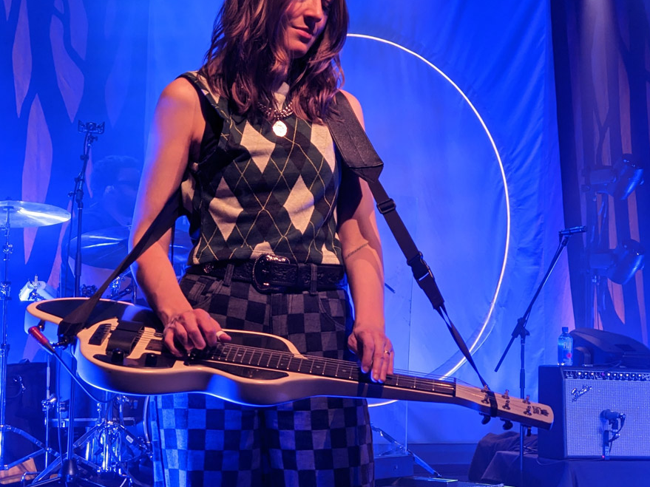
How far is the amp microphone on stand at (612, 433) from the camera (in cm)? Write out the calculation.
Opposite edges: (613, 410), (604, 458)
Real size ≈ 26.7 cm
Apparent size = √((613 - 604)² + (458 - 410)²) = 49 px
Focal length ≈ 870 px
Distance = focal length · real size / apparent size = 870 · 26.7 / 49 = 474.1 cm
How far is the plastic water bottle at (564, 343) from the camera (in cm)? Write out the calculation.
Opposite edges: (565, 326), (564, 365)
Real size ≈ 25.0 cm
Apparent size = √((565 - 564)² + (365 - 326)²) = 39 px
Distance = focal length · real size / apparent size = 870 · 25.0 / 39 = 557.7 cm
